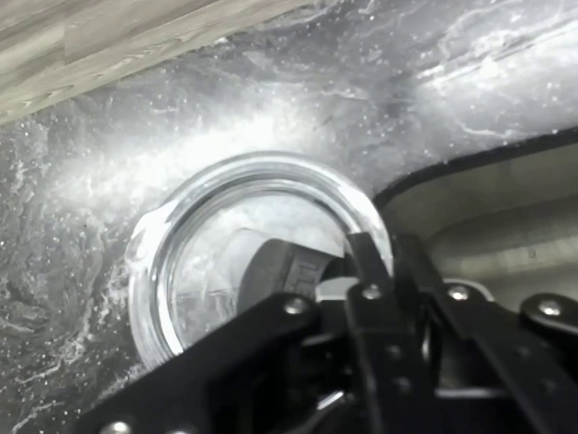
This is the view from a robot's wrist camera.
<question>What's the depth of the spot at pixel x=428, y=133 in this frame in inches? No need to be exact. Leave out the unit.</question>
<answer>8</answer>
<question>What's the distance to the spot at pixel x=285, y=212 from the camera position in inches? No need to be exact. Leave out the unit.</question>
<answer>8</answer>
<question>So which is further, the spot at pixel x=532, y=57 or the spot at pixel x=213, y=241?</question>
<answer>spot at pixel x=213, y=241</answer>
